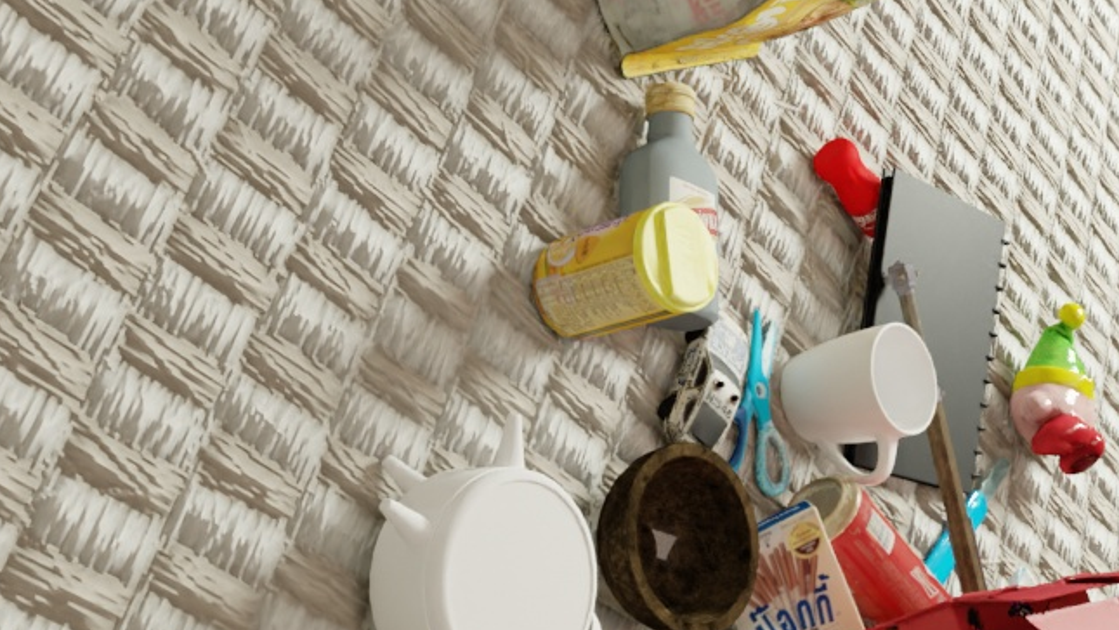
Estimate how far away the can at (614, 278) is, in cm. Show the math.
Opposite edges: (534, 301), (716, 246)
Real span ≈ 11.6 cm
Span in the image = √((716 - 534)² + (301 - 246)²) = 190 px
Focal length ≈ 1590 px
Depth = focal length · real span / span in the image = 1590 · 11.6 / 190 = 97.1 cm
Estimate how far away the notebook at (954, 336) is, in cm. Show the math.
Opposite edges: (942, 190), (907, 480)
Real span ≈ 23.3 cm
Span in the image = √((942 - 907)² + (480 - 190)²) = 292 px
Depth = focal length · real span / span in the image = 1590 · 23.3 / 292 = 126.9 cm
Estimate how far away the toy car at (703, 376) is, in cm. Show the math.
Opposite edges: (728, 319), (681, 441)
Real span ≈ 8.7 cm
Span in the image = √((728 - 681)² + (441 - 319)²) = 131 px
Depth = focal length · real span / span in the image = 1590 · 8.7 / 131 = 105.6 cm
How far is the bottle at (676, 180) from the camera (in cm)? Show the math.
Opposite edges: (669, 81), (669, 329)
Real span ≈ 16.6 cm
Span in the image = 329 - 81 = 248 px
Depth = focal length · real span / span in the image = 1590 · 16.6 / 248 = 106.4 cm
